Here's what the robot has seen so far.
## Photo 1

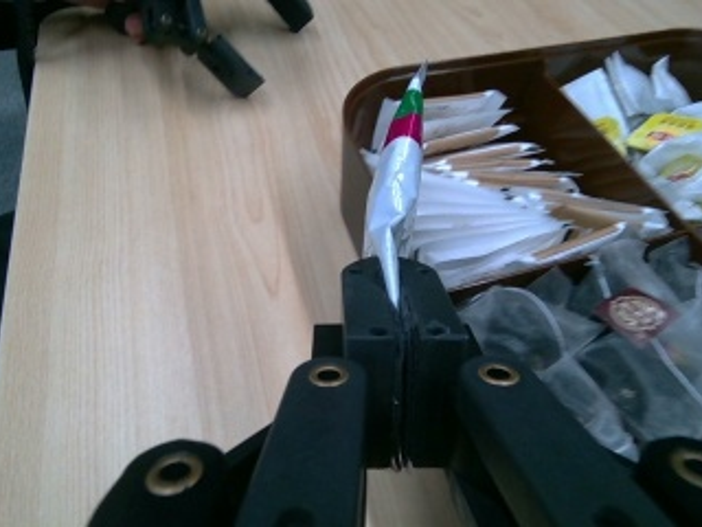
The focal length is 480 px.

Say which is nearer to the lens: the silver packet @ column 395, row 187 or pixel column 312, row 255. The silver packet @ column 395, row 187 is closer to the camera.
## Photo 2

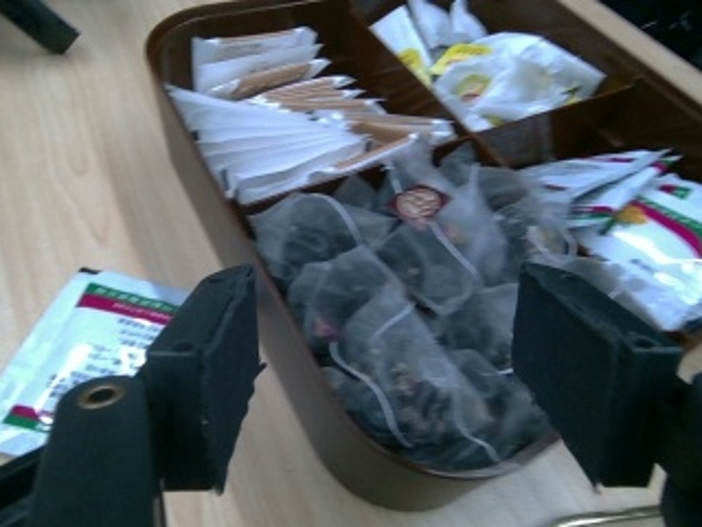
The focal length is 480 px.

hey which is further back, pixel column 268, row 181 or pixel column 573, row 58 Looks like pixel column 573, row 58.
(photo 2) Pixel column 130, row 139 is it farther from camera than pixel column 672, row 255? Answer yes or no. Yes.
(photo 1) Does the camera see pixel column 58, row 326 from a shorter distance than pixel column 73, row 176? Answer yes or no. Yes.
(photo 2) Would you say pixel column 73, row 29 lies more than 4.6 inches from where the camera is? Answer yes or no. Yes.
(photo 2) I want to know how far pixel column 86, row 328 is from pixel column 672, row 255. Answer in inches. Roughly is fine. I'd say 10 inches.
